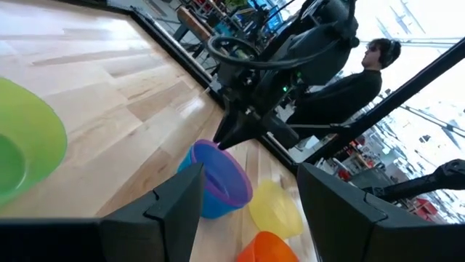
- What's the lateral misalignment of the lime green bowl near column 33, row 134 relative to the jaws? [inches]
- Left: 7.5 inches.
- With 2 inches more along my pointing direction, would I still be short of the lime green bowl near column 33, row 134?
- Yes.
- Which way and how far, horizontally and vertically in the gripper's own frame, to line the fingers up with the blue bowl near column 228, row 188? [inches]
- Left: 0.8 inches / down: 6.6 inches.
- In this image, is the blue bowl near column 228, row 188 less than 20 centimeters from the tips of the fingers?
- No.
